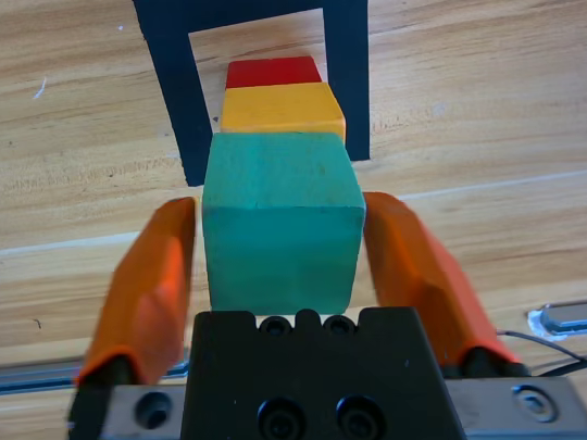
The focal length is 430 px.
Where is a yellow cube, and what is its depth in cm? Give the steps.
Position in the image: (292, 108)
Endpoints: (224, 103), (341, 112)
Span in the image = √((341 − 224)² + (112 − 103)²) = 117 px
Physical span ≈ 4.2 cm
Depth = focal length × physical span / span in the image = 430 × 4.2 / 117 = 15.4 cm
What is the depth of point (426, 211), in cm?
25.5
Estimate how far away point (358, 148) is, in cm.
23.1
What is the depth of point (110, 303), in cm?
9.7
